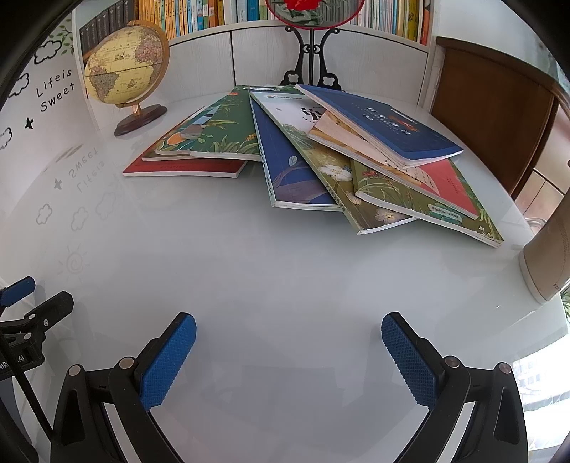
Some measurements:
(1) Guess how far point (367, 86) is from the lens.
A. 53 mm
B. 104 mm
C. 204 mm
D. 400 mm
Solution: D. 400 mm
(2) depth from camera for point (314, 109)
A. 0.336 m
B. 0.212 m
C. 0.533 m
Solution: B. 0.212 m
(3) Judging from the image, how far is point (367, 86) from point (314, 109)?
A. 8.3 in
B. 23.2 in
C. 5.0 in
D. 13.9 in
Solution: D. 13.9 in
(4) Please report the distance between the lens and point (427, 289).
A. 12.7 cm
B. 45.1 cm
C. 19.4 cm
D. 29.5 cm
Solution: A. 12.7 cm
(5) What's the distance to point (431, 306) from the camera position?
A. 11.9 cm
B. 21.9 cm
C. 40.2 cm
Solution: A. 11.9 cm
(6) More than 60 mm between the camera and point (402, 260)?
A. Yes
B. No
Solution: A. Yes
